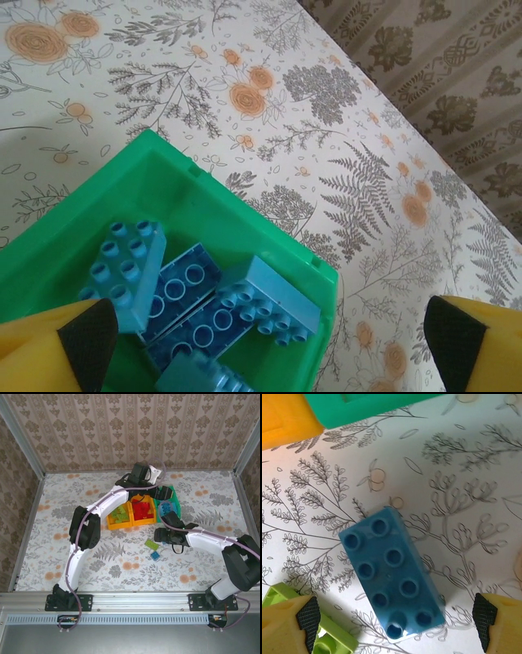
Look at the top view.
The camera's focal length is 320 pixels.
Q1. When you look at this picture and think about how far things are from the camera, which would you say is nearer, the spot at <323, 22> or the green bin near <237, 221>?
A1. The green bin near <237, 221>

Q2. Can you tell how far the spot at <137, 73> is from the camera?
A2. About 28.0 centimeters

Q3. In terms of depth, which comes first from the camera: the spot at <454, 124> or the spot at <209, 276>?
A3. The spot at <209, 276>

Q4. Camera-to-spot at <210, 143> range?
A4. About 28.6 centimeters

